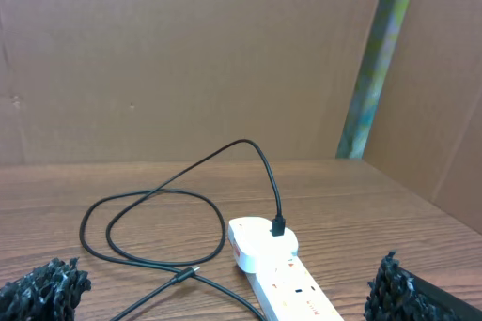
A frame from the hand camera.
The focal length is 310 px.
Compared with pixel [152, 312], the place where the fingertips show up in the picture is higher.
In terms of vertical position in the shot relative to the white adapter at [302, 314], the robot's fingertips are further up.
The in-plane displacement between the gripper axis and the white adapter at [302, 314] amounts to 68 millimeters to the right and 168 millimeters down.
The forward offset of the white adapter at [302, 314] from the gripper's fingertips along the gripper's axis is 126 millimeters.
